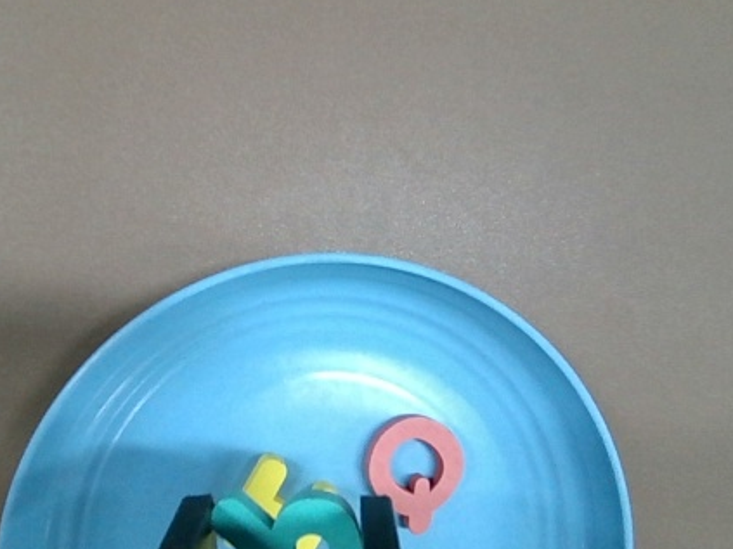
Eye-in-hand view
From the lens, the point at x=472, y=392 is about 22.8 cm away.
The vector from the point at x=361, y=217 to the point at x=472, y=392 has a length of 7.0 cm.
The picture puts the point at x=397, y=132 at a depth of 23.2 cm.
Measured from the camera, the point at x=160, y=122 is 21.7 cm away.
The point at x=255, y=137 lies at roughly 22.3 cm from the camera.
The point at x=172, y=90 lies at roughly 21.8 cm from the camera.
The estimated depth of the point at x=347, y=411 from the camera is 22.2 cm.
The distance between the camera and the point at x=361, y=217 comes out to 22.9 cm.
